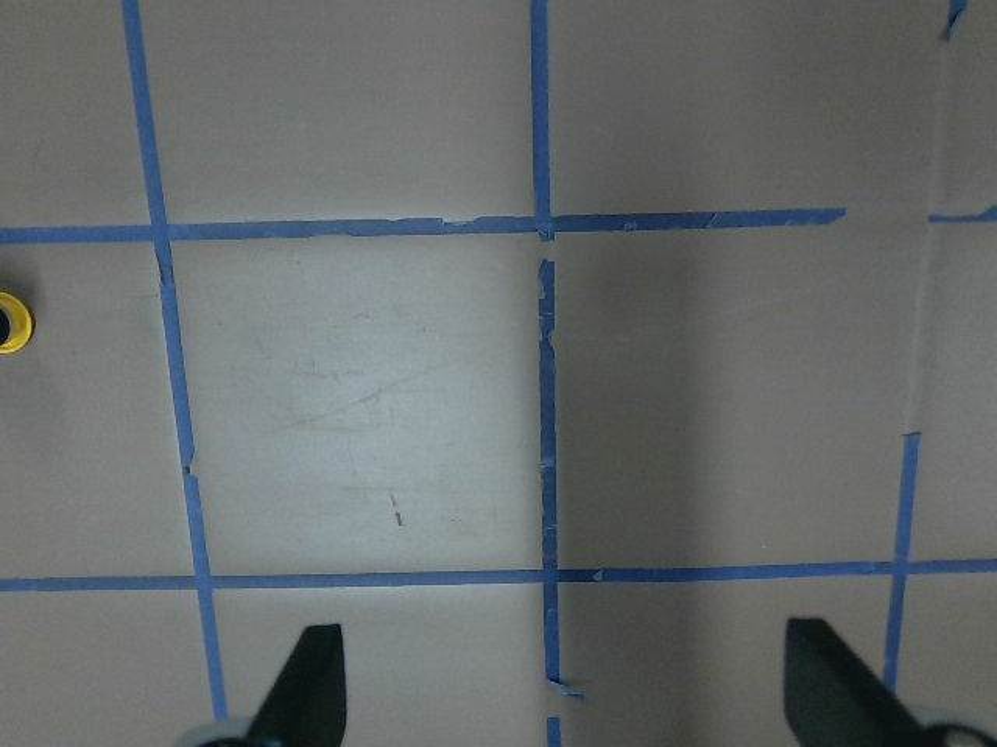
Measured left/right from the fingertips, the yellow cap sits 32.1 centimetres to the left.
The yellow cap sits 46.0 centimetres from the camera.
